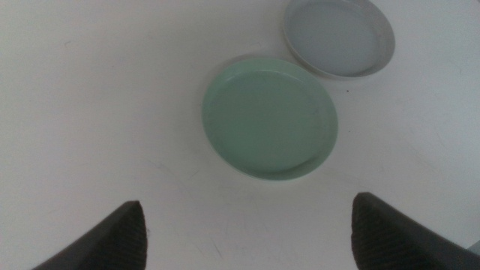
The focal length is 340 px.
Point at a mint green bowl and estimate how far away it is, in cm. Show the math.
Position in the image: (268, 115)
Opposite edges: (202, 119), (336, 119)
Apparent size = 336 - 202 = 134 px
Actual size: about 18.1 cm
Depth = focal length * actual size / apparent size = 340 * 18.1 / 134 = 45.9 cm
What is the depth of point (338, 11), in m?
0.607
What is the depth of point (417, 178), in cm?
46.4
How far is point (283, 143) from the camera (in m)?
0.447
